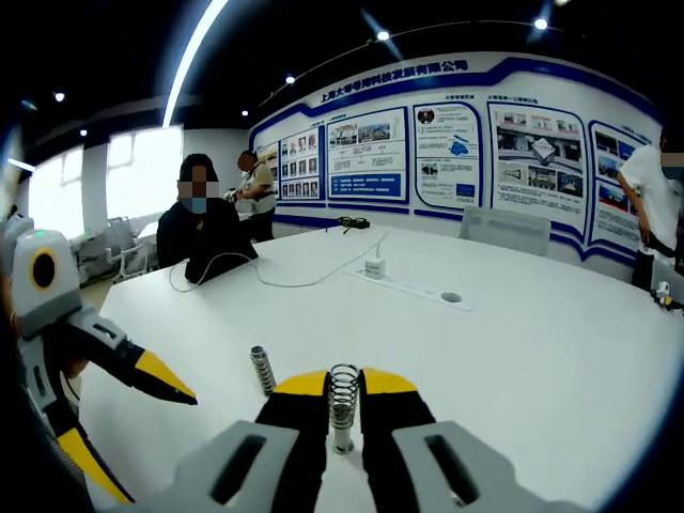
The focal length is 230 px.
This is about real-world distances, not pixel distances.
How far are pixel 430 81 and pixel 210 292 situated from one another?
249.2 centimetres

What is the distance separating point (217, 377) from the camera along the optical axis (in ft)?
0.652

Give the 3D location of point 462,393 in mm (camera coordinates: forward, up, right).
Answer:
(178, -131, 118)

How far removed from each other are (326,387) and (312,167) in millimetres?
3265

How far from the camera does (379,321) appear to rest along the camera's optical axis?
321 millimetres

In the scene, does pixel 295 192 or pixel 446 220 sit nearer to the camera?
pixel 446 220

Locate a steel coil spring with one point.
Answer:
(342,399)

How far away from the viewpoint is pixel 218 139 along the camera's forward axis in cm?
358.2

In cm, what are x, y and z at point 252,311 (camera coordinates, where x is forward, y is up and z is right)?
(34.5, -7.7, -15.4)

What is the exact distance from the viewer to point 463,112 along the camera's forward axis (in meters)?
1.500

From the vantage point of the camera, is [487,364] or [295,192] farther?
[295,192]

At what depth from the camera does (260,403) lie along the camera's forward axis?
0.576 feet

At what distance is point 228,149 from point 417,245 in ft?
15.475

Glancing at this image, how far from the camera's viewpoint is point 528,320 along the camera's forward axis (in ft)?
0.923

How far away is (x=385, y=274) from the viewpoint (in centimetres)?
49.9

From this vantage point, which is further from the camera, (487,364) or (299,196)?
(299,196)

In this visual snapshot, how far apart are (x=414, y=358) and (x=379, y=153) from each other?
2410mm

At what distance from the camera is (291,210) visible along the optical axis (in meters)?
3.566
